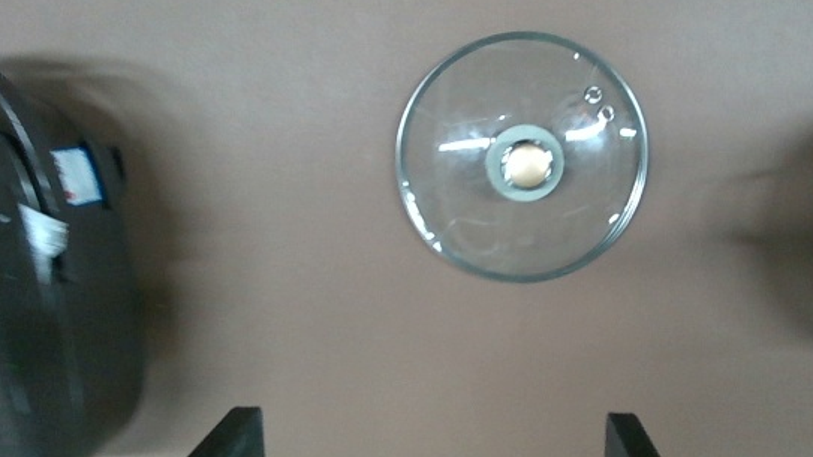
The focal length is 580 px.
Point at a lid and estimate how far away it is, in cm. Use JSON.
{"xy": [521, 137], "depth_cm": 55.4}
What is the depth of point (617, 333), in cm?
59.5
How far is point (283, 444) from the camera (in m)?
0.618
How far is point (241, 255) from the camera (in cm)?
57.9
